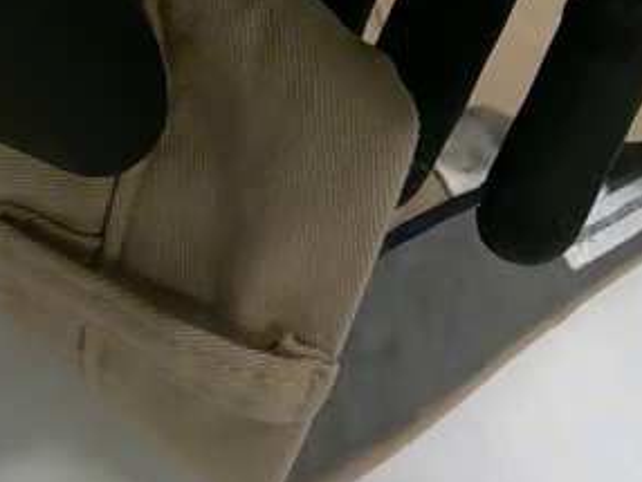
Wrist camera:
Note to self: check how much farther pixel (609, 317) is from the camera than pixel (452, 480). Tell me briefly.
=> by 8.0 centimeters
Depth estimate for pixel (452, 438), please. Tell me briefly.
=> Roughly 23.9 centimeters.
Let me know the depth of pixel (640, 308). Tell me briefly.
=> Approximately 32.8 centimeters.
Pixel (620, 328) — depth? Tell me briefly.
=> I'd estimate 31.5 centimeters.
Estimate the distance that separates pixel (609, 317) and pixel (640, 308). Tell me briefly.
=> 2.3 centimeters or so.
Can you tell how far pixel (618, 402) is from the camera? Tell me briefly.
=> Roughly 29.6 centimeters.
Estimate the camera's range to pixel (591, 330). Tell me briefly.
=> About 30.2 centimeters from the camera.
